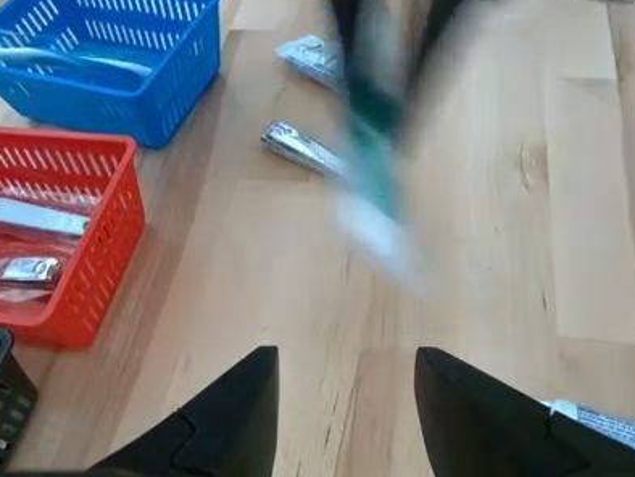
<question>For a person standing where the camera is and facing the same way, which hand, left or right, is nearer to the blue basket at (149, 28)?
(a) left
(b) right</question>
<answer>a</answer>
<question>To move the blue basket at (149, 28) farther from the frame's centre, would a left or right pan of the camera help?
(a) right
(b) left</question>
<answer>a</answer>
